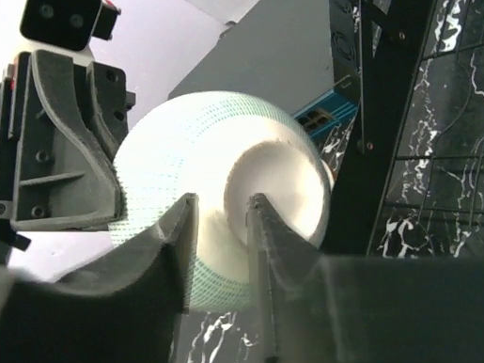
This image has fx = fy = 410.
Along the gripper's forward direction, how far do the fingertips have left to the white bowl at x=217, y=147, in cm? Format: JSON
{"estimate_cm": 2.1}

